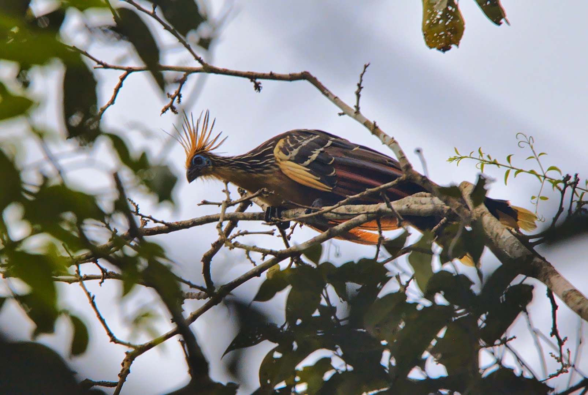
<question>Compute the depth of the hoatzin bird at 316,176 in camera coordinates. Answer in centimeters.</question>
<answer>124.0 cm.</answer>
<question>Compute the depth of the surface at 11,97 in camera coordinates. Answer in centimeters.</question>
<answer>58.3 cm.</answer>
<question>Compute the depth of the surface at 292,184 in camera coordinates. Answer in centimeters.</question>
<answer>127.0 cm.</answer>
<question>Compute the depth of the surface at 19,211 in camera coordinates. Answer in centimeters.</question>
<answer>58.7 cm.</answer>
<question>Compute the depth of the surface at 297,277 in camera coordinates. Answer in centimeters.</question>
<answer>80.6 cm.</answer>
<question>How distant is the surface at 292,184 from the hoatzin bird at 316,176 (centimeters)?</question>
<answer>5.1 cm.</answer>
